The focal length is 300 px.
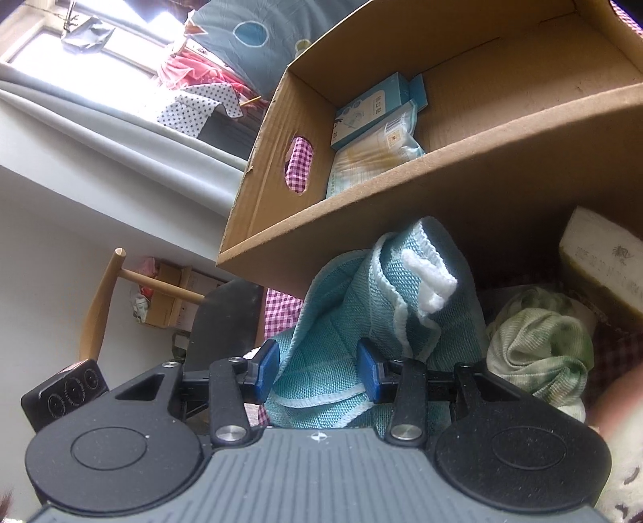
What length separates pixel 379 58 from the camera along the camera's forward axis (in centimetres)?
28.0

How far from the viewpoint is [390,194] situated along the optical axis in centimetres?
11.4

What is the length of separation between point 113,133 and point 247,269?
1122 mm

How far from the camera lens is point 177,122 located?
117.8cm

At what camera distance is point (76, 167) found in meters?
0.806

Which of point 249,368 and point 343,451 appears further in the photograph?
point 249,368

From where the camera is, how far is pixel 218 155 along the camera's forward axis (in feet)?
3.739

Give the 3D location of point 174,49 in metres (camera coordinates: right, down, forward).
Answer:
(-1.001, -1.547, 1.450)

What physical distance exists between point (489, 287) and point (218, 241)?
1174 mm

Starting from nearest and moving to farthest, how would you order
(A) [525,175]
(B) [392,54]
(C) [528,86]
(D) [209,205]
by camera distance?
(A) [525,175]
(C) [528,86]
(B) [392,54]
(D) [209,205]

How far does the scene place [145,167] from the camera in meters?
0.929

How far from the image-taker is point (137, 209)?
98.3 cm

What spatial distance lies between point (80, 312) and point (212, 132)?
115.0 cm

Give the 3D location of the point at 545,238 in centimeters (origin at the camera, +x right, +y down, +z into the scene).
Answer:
(10.9, -1.7, 11.4)

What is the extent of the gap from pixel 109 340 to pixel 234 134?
4.190 feet

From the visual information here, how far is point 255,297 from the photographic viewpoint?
53.0 cm

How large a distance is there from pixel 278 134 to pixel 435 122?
0.531 feet

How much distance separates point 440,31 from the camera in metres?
0.227

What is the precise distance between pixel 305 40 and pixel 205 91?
0.662m

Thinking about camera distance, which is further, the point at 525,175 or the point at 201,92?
the point at 201,92

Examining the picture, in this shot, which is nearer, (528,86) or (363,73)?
(528,86)

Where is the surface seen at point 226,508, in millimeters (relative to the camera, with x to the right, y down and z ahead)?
(-15, 39, 37)

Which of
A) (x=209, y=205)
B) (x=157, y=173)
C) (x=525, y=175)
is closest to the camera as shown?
(x=525, y=175)
